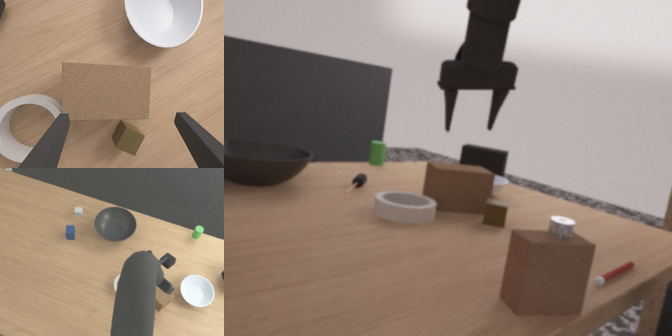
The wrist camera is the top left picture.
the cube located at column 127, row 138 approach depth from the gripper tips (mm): 74
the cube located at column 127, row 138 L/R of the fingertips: right
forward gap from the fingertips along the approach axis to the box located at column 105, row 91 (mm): 64
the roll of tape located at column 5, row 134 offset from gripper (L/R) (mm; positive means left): 161
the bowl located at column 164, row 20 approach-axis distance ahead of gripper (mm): 189
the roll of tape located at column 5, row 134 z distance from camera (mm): 194
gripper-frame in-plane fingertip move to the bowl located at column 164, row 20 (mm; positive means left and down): [-92, -56]
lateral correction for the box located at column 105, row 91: left
